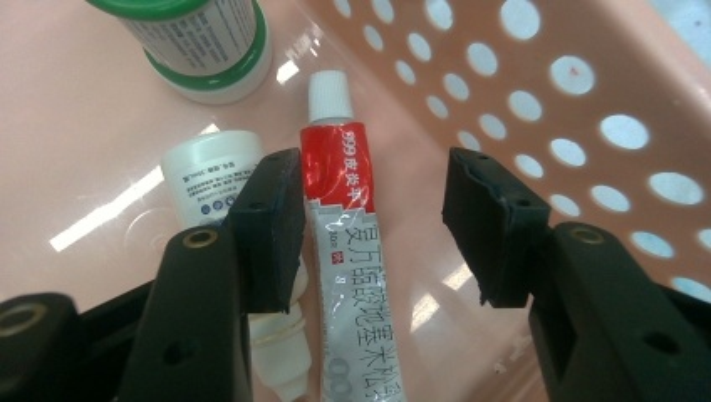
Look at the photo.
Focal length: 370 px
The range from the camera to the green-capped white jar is 3.7 inches.
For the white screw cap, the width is 0.5 inches.
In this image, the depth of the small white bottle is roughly 3.9 inches.
